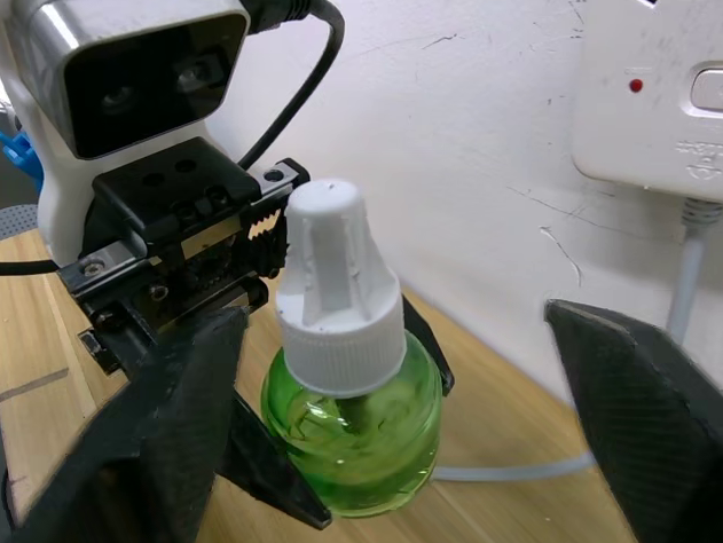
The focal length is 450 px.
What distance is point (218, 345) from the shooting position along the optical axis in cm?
8.4

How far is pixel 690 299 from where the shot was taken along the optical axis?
0.185 meters

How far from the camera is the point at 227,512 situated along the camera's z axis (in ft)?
0.858

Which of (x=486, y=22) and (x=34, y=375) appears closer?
(x=486, y=22)

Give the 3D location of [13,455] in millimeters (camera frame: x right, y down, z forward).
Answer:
(-225, 119, 284)

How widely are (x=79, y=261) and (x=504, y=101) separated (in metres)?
0.213

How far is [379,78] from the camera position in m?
0.308

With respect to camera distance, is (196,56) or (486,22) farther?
(486,22)

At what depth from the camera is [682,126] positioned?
0.148 meters

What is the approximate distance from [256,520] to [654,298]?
0.815ft

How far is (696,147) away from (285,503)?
0.548 feet

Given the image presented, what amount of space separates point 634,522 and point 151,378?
8.2cm

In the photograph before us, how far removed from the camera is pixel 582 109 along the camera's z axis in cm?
16.9

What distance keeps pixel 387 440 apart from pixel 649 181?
0.138 metres

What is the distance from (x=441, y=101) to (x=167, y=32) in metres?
0.211

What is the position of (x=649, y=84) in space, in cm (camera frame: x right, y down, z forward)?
(9.7, -6.3, 14.9)

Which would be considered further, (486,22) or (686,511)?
(486,22)

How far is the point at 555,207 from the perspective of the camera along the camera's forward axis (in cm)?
24.0

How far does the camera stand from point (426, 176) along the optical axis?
314 mm

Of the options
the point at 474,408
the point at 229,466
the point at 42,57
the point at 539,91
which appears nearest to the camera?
the point at 42,57

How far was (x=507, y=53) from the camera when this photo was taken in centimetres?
22.4

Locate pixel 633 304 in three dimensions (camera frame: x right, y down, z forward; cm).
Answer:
(14.1, 1.7, 22.8)

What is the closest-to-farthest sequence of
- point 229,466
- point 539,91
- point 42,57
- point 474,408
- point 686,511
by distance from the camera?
1. point 686,511
2. point 42,57
3. point 229,466
4. point 539,91
5. point 474,408
